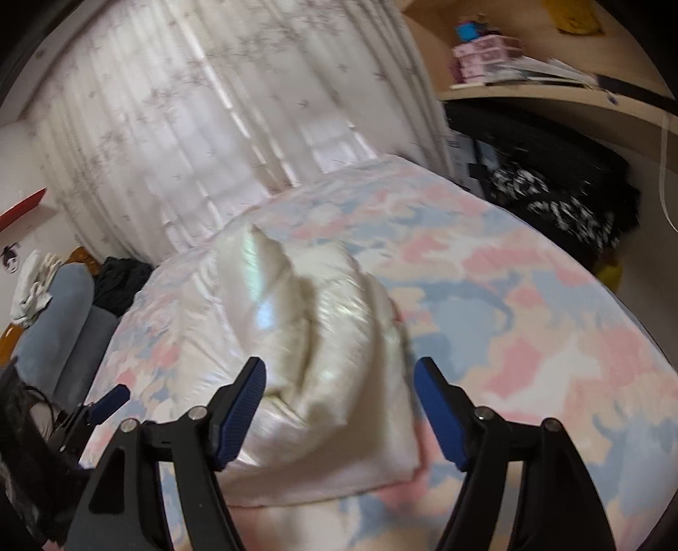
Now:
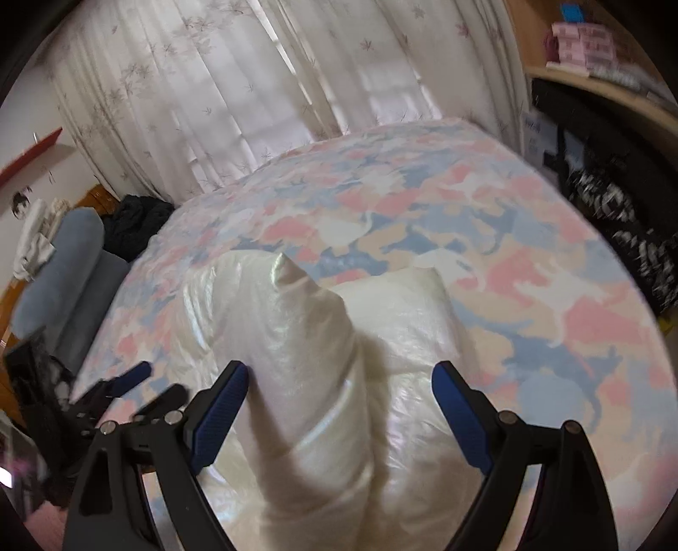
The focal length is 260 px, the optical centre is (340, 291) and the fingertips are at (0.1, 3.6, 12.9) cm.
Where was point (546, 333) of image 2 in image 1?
[449, 276]
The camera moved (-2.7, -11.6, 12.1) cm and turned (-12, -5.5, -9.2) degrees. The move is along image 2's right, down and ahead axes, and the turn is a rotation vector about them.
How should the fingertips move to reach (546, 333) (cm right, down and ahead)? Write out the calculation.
Match in image 1: (449, 276)
Lens distortion: too large to triangulate
Depth by eye ~ 22.6 cm
Right of the camera ~ 23.6 cm
Down from the camera ~ 4.8 cm
From the fingertips = (right, down, depth) - fingertips = (23.6, 4.8, 22.6) - (0.1, 3.6, 12.9) = (23.5, 1.2, 9.7) cm
Between the fingers? no
